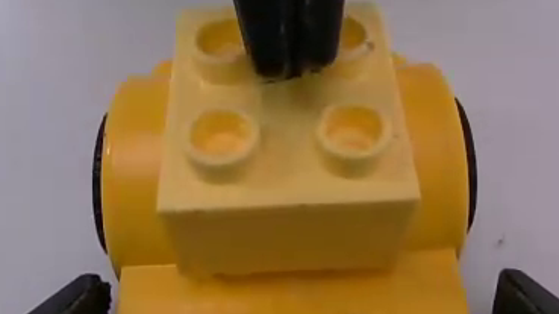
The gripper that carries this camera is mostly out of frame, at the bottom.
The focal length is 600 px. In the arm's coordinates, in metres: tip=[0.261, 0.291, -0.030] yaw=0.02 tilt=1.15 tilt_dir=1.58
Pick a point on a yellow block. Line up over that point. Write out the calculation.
Yellow block: at (288, 176)
Where the gripper would land: (303, 306)
Error right in the image ≈ -0.002 m
Error up in the image ≈ 0.005 m
Image right, in the arm's axes = (cos(yaw), sin(yaw)) = (cos(0.02), sin(0.02)) = (1.000, 0.020)
Image up, in the arm's axes = (-sin(yaw), cos(yaw)) = (-0.020, 1.000)
Move = error right × image right + error up × image up = -0.002 × (1.000, 0.020) + 0.005 × (-0.020, 1.000) = (-0.002, 0.005) m
New position = tip + move = (0.261, 0.291) + (-0.002, 0.005) = (0.259, 0.296) m
Length of the move = √((-0.002)² + 0.005²) = 0.005 m
Lined up already (within 0.02 m)? 0.005 < 0.02, so yes
